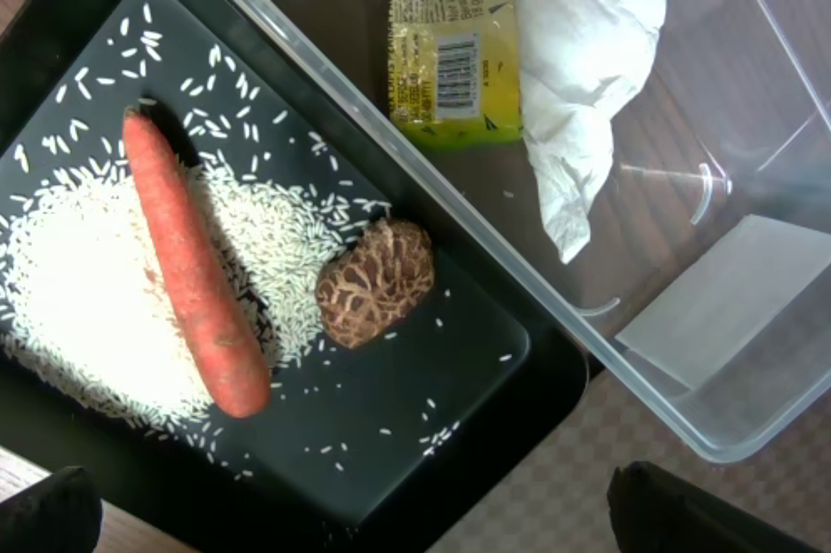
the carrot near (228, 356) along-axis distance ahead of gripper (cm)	12.6
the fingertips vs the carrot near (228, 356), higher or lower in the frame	lower
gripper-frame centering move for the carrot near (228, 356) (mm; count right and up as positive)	(-54, -50)
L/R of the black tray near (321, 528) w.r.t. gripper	left
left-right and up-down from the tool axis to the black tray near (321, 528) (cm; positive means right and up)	(-1.9, -18.0)
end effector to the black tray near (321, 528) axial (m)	0.150
